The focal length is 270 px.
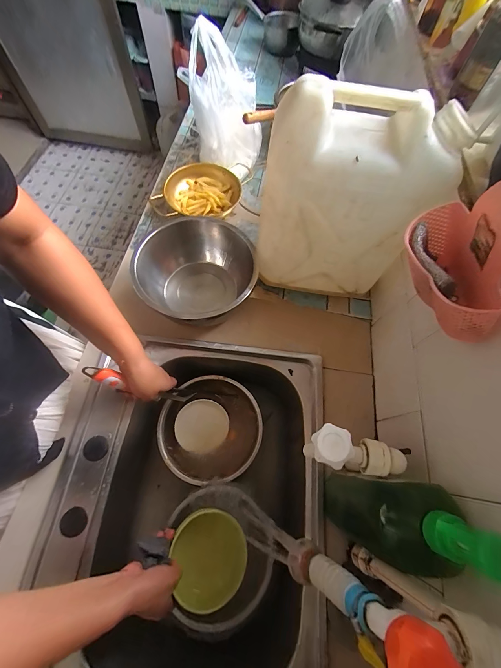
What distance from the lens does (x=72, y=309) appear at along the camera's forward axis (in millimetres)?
350

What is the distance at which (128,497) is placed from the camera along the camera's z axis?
0.50 meters

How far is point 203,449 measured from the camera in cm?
58.0

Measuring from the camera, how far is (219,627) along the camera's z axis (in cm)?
42.1

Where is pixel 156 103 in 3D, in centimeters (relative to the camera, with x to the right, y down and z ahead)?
(-60.9, -149.1, 172.6)

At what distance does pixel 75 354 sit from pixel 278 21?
4.684 feet

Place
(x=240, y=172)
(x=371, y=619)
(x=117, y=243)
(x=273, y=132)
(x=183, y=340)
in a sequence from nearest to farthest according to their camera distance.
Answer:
(x=371, y=619) < (x=273, y=132) < (x=183, y=340) < (x=240, y=172) < (x=117, y=243)

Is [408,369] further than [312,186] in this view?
Yes

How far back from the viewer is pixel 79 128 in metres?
1.77

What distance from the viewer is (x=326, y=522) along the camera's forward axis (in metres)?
0.43

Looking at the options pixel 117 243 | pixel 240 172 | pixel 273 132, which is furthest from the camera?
pixel 117 243

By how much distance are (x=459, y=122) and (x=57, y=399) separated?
0.66m

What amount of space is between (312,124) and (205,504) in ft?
1.99

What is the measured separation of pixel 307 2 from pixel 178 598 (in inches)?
60.42

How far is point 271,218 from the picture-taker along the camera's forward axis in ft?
1.41

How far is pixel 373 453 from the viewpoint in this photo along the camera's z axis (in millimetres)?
310

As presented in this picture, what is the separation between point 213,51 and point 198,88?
0.09 meters

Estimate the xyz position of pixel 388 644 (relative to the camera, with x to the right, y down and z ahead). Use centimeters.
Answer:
(9.3, 20.9, 18.0)

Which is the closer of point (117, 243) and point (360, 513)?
point (360, 513)

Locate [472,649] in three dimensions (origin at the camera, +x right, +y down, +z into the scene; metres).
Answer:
(0.160, 0.227, 0.193)

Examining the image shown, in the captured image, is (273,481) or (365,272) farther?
(273,481)

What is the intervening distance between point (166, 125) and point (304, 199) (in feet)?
5.64

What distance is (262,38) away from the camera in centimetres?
109.4
